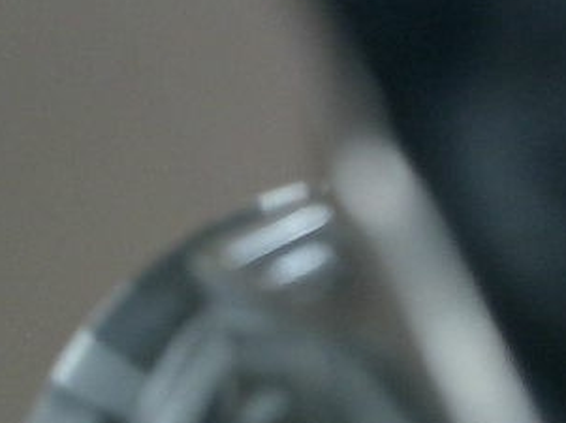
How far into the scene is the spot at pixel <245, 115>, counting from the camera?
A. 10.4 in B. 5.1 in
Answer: A
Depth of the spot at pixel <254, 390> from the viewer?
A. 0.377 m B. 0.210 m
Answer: B
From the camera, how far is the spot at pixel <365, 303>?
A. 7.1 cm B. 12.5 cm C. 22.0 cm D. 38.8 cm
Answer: C
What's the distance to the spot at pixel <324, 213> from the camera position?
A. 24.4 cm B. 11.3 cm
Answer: A
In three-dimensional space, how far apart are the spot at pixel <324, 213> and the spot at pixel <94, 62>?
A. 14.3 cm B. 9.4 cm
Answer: B
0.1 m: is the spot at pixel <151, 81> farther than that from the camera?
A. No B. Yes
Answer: B
